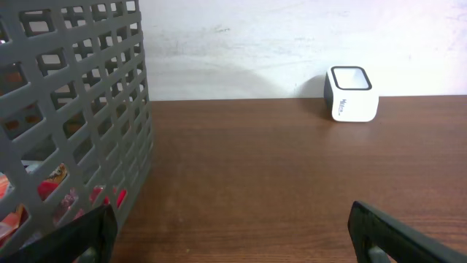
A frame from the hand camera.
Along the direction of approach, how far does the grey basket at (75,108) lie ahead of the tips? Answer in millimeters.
88 millimeters
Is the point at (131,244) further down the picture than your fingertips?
Yes
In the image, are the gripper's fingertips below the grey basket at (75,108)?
Yes
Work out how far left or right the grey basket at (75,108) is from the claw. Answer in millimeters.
Left by 114 millimeters
